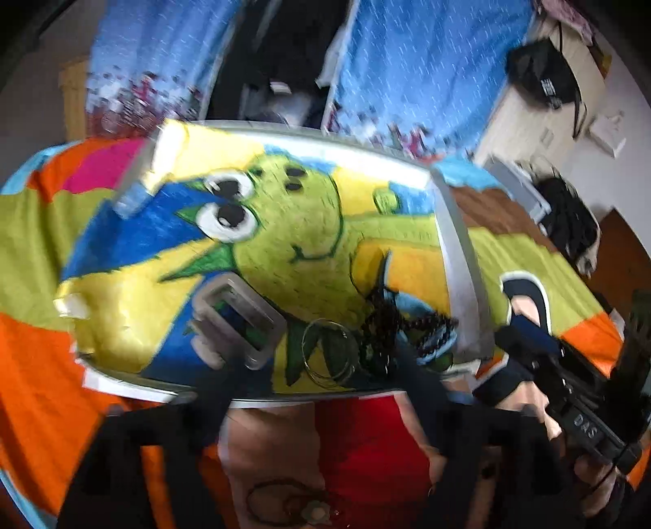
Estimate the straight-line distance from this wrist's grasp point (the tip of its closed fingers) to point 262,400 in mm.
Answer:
50

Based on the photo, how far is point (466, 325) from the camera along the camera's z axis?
0.226 metres

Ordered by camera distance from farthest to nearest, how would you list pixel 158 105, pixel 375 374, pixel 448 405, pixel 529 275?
pixel 158 105 → pixel 529 275 → pixel 375 374 → pixel 448 405

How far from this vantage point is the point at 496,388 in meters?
0.224

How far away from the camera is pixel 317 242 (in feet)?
0.733

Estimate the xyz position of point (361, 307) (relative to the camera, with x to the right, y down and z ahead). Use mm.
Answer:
(33, 20, 210)

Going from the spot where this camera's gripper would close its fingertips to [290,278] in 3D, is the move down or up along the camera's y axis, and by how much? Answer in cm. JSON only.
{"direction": "up", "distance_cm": 3.9}

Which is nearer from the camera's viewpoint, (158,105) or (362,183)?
(362,183)

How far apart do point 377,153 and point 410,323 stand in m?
0.206

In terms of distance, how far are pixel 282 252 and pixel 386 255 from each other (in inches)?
3.80

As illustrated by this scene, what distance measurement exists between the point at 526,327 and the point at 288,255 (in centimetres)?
22.0

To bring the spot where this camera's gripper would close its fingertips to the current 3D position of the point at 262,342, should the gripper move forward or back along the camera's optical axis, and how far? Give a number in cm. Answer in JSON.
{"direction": "forward", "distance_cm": 4.5}

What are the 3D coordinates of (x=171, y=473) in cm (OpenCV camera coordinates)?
(-4.0, 5.1, 4.3)

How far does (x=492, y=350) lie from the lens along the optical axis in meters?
0.193

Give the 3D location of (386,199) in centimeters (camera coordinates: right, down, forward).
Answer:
(7.4, -9.7, 26.9)

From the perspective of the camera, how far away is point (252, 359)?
0.466 ft

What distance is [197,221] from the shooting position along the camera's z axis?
200 millimetres

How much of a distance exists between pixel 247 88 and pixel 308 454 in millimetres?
1003

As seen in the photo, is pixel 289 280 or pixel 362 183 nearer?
pixel 289 280

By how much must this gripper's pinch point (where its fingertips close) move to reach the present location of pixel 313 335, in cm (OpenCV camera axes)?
(-0.6, 0.5, 6.0)

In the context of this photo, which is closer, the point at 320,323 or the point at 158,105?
the point at 320,323

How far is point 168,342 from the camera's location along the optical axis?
15.7 cm

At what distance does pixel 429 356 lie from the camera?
0.163m

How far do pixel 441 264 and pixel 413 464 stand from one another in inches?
8.47

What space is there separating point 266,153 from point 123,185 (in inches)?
6.10

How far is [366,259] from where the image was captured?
0.230 metres

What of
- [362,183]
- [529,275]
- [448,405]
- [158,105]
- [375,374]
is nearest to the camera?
[448,405]
